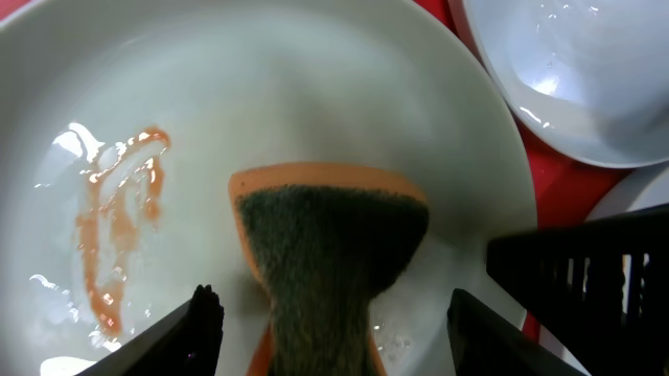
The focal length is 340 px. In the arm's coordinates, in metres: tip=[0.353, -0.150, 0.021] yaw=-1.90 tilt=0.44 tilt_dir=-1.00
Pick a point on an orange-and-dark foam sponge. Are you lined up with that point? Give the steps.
Orange-and-dark foam sponge: at (330, 217)
Spot straight below the gripper: (331, 309)
Offset right in the picture ≈ -0.002 m
Offset up in the picture ≈ 0.027 m
Picture right, in the arm's axes = (cos(yaw), sin(yaw)) = (cos(-1.90), sin(-1.90)) = (-0.323, -0.946)
Picture up, in the arm's axes = (-sin(yaw), cos(yaw)) = (0.946, -0.323)
Move = offset right × picture right + offset up × picture up = -0.002 × (-0.323, -0.946) + 0.027 × (0.946, -0.323) = (0.026, -0.007) m
Goal = tip + move = (0.353, -0.150) + (0.026, -0.007) = (0.379, -0.157) m
Length of the move = √(0.026² + (-0.007)²) = 0.027 m
Lined up (within 0.02 m)? 0.027 ≥ 0.02, so no
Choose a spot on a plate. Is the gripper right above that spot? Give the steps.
Plate: at (201, 89)
Spot straight below the gripper: (331, 309)
Offset right in the picture ≈ -0.035 m
Offset up in the picture ≈ 0.063 m
Picture right, in the arm's axes = (cos(yaw), sin(yaw)) = (cos(-1.90), sin(-1.90)) = (-0.323, -0.946)
Picture up, in the arm's axes = (-sin(yaw), cos(yaw)) = (0.946, -0.323)
Move = offset right × picture right + offset up × picture up = -0.035 × (-0.323, -0.946) + 0.063 × (0.946, -0.323) = (0.071, 0.013) m
Goal = tip + move = (0.353, -0.150) + (0.071, 0.013) = (0.424, -0.137) m
Length of the move = √(0.071² + 0.013²) = 0.072 m
Lined up (within 0.02 m)? 0.072 ≥ 0.02, so no
